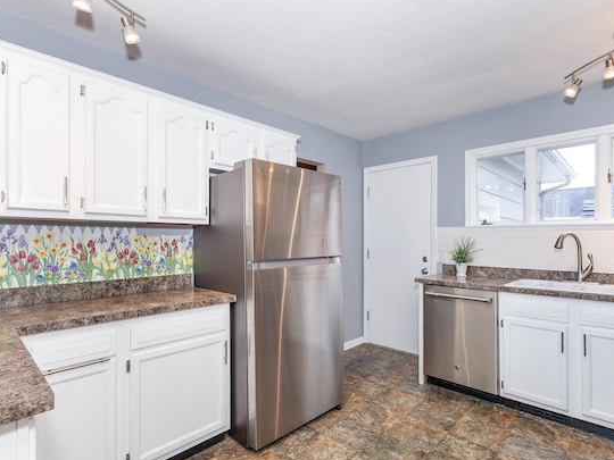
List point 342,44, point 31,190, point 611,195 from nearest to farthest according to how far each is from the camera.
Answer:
point 31,190
point 342,44
point 611,195

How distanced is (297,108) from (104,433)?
280 centimetres

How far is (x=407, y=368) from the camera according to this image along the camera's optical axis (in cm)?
336

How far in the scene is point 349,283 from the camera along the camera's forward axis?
401 centimetres

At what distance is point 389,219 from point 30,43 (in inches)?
133

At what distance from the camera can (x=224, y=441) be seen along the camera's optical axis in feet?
7.04

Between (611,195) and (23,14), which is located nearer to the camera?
(23,14)

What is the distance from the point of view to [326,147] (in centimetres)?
379

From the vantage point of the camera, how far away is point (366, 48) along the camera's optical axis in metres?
2.18

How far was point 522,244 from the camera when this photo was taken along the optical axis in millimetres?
3012

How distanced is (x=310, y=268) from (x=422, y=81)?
5.51 ft

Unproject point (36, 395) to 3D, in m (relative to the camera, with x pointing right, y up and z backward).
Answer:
(-0.63, -0.39, -0.78)

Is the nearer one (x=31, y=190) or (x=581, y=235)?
(x=31, y=190)

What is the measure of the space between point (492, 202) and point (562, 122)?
0.86 m

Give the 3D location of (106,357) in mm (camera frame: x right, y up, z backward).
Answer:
(-987, -627, -1644)

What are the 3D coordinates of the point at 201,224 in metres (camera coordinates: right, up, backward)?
(-0.72, 0.04, -2.32)

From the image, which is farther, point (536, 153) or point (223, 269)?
point (536, 153)

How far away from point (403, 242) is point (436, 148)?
3.49 ft

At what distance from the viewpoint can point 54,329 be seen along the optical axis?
1.49 meters

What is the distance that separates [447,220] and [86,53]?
10.8 feet

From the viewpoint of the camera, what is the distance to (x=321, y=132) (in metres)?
3.73

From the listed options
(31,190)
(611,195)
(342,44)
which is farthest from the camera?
(611,195)

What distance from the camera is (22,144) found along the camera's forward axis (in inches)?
64.1
